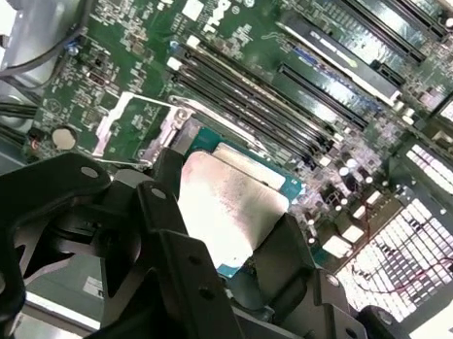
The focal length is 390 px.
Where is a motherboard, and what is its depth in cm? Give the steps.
Pixel: (311, 84)
Edge pixels: (39, 108), (436, 108)
Apparent size = 436 - 39 = 397 px
Real size ≈ 33.5 cm
Distance = focal length · real size / apparent size = 390 · 33.5 / 397 = 32.9 cm
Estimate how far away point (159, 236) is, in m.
0.092
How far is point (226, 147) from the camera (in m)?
0.138
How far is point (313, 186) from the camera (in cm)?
36.0
